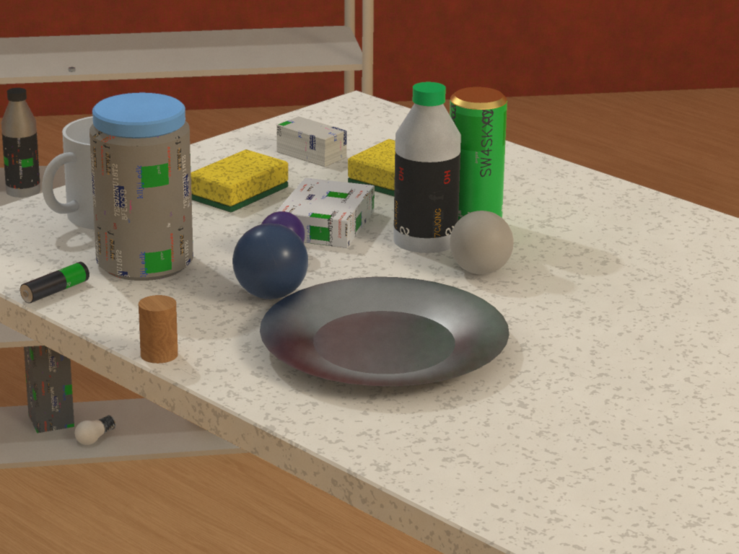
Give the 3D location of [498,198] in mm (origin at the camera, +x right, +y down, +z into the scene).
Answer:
(121, -75, 1869)

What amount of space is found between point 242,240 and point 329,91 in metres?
3.244

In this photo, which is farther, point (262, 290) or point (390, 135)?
point (390, 135)

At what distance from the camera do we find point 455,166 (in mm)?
1821

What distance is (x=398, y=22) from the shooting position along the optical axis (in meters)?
4.894

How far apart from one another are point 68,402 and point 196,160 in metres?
1.415

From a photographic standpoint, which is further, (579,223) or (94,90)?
(94,90)

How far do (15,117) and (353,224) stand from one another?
4.551ft

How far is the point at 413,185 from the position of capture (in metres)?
1.818

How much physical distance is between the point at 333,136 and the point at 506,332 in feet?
1.480

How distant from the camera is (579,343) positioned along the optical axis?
1.674 meters

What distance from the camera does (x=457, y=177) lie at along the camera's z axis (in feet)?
6.004

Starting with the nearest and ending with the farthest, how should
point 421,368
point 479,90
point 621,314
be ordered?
point 421,368
point 621,314
point 479,90

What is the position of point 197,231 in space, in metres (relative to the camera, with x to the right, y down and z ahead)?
(-0.164, -0.044, 1.885)

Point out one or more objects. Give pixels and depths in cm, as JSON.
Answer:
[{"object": "plate", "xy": [384, 331], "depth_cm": 168.2}, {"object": "battery", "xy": [54, 282], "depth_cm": 174.3}]

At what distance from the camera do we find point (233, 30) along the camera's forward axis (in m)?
3.248

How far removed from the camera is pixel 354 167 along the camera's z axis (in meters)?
1.985

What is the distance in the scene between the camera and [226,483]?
10.698 ft
